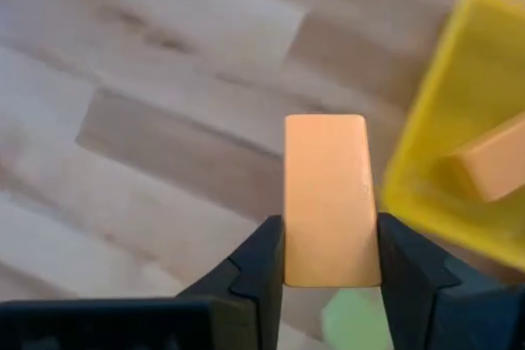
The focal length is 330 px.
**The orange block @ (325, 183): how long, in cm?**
5.2 cm

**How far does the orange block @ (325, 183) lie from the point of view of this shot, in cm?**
10.0 cm

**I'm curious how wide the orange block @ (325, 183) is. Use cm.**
2.7 cm

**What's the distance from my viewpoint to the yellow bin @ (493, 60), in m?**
0.202 m

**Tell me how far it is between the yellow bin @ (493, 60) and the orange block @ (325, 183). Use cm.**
16.9 cm

